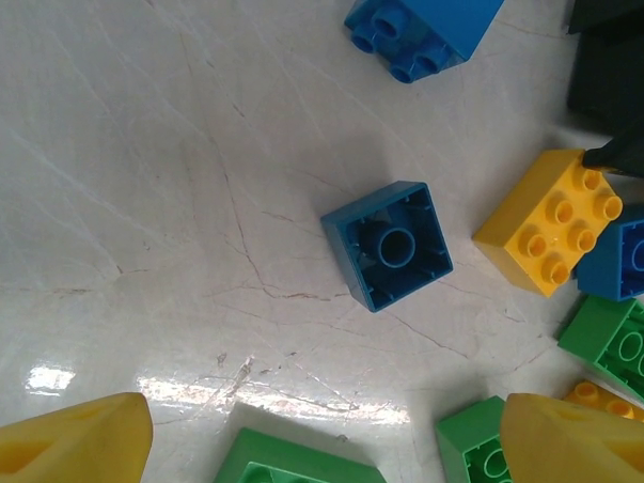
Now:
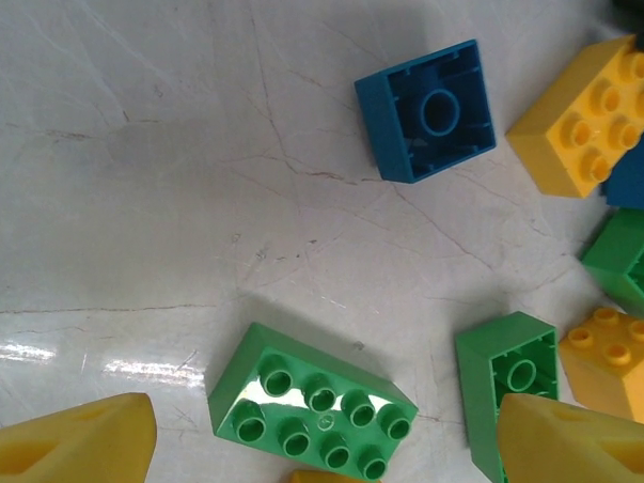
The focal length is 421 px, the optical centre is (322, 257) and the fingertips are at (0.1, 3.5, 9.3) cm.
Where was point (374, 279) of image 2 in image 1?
[353, 379]
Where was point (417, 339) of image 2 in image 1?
[398, 427]
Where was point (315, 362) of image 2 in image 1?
[296, 469]
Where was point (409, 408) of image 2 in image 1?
out of view
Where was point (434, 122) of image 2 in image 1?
[391, 256]
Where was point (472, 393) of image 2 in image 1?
[453, 476]
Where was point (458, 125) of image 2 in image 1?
[414, 256]
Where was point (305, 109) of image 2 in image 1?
[279, 243]
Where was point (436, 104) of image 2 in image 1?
[392, 241]
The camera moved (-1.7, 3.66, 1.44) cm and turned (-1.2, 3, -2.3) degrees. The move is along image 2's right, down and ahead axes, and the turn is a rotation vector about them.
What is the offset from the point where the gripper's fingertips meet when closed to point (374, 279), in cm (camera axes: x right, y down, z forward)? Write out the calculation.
Same point in image 1: (353, 379)
Lens distortion: small
Corrected for the turn = (353, 379) rotated by (1.2, -3, 2.3) degrees = (326, 370)
Parallax in y = 370 - 279 = 91 px
Pixels from centre = 370 - 257 = 113 px
Depth = (focal length · move down - pixels from centre · move ahead) / parallax = (421 · 3.66 - 113 · 1.44) / 91 = (1540.86 - 162.72) / 91 = 1378.14 / 91 = 15.1 cm
Right of the camera = (x - centre x) · depth / focal length = (374 - 322) · 15.1 / 421 = 1.9 cm
Down from the camera = (y - centre y) · depth / focal length = (279 - 257) · 15.1 / 421 = 0.8 cm
From the fingertips = (right, down, depth) - fingertips = (1.9, 0.8, 15.1) - (0.1, 3.5, 9.3) = (1.8, -2.7, 5.8) cm
Between the fingers? no
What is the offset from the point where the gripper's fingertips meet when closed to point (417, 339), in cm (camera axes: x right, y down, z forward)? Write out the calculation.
Same point in image 1: (398, 427)
Lens distortion: small
Corrected for the turn = (398, 427) rotated by (1.2, -3, 2.3) degrees = (368, 418)
Parallax in y = 418 - 339 = 79 px
Pixels from centre = 418 - 257 = 161 px
Depth = (focal length · move down - pixels from centre · move ahead) / parallax = (421 · 3.66 - 161 · 1.44) / 79 = (1540.86 - 231.84) / 79 = 1309.02 / 79 = 16.6 cm
Right of the camera = (x - centre x) · depth / focal length = (417 - 322) · 16.6 / 421 = 3.7 cm
Down from the camera = (y - centre y) · depth / focal length = (339 - 257) · 16.6 / 421 = 3.2 cm
From the fingertips = (right, down, depth) - fingertips = (3.7, 3.2, 16.6) - (0.1, 3.5, 9.3) = (3.6, -0.3, 7.3) cm
Between the fingers? no
